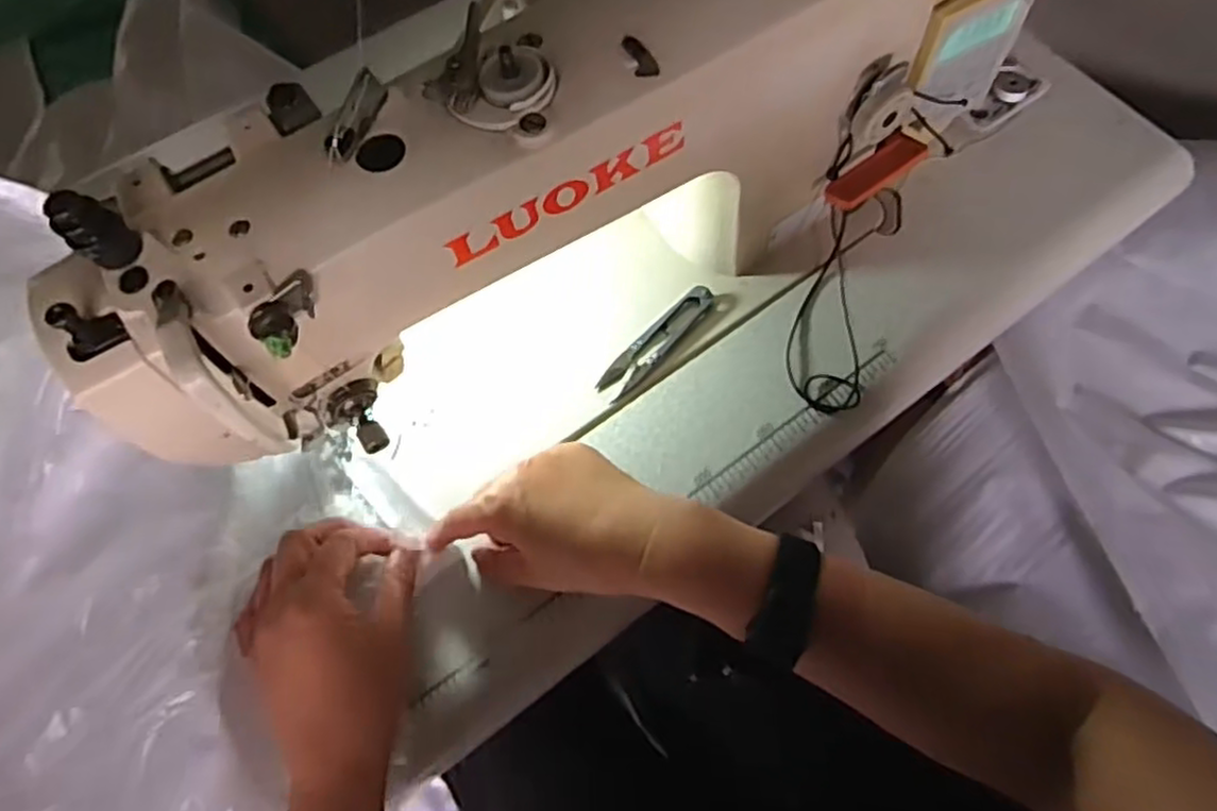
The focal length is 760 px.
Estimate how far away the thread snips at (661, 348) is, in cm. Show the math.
Edges: (600, 393), (708, 289)
Physical span ≈ 10.1 cm
Span in the image = √((708 − 600)² + (393 − 289)²) = 150 px
Depth = focal length × physical span / span in the image = 760 × 10.1 / 150 = 51.2 cm
